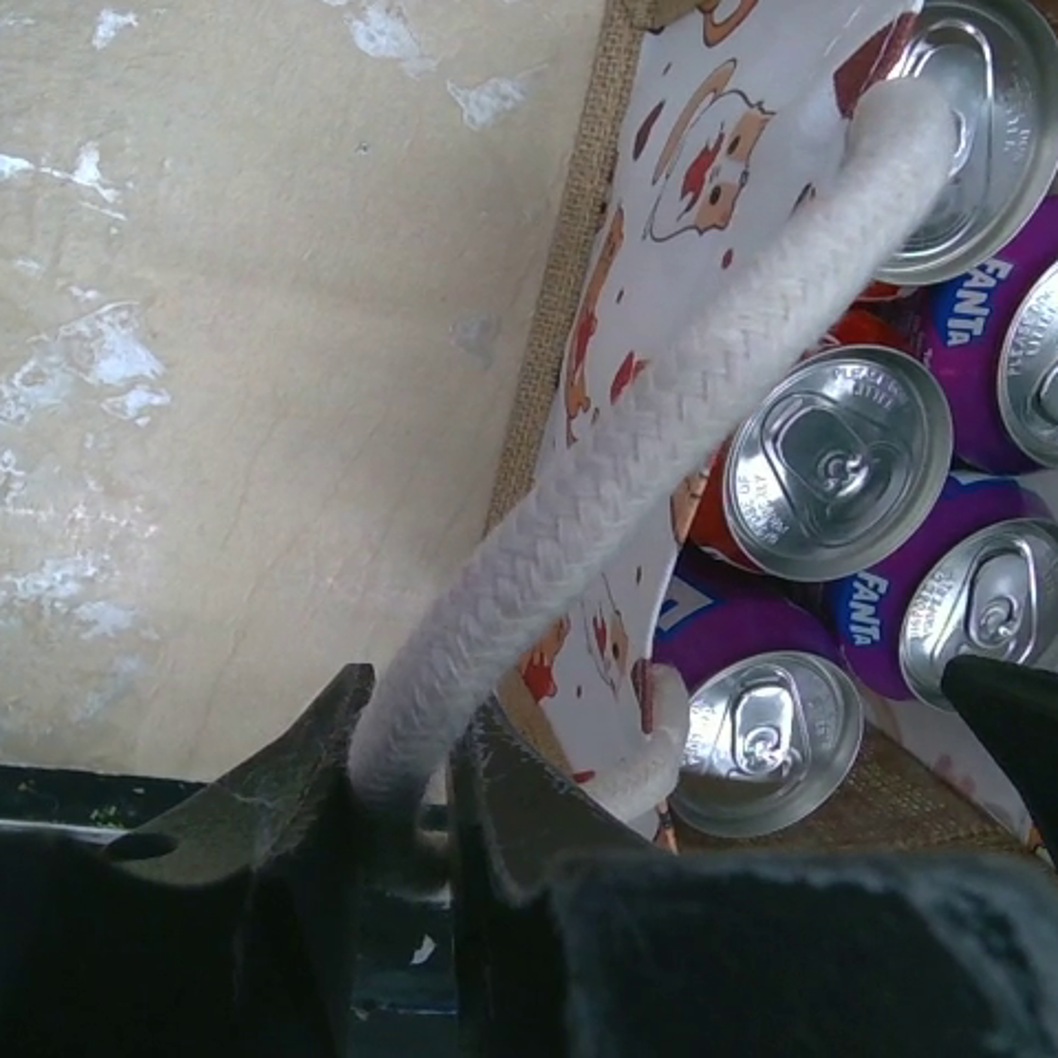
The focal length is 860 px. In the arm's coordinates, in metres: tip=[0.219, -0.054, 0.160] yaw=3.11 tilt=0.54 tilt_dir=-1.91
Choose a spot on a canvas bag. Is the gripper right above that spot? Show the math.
Canvas bag: at (768, 49)
Where the gripper would land: (348, 475)
Gap right in the image ≈ 0.077 m
Gap up in the image ≈ 0.109 m
Image right, in the arm's axes = (cos(yaw), sin(yaw)) = (cos(3.11), sin(3.11)) = (-1.000, 0.032)
Image up, in the arm's axes = (-sin(yaw), cos(yaw)) = (-0.032, -1.000)
Move = gap right × image right + gap up × image up = 0.077 × (-1.000, 0.032) + 0.109 × (-0.032, -1.000) = (-0.080, -0.107) m
Goal = tip + move = (0.219, -0.054) + (-0.080, -0.107) = (0.139, -0.161) m
Length of the move = √((-0.080)² + (-0.107)²) = 0.134 m
Lined up (within 0.02 m)? 0.134 ≥ 0.02, so no
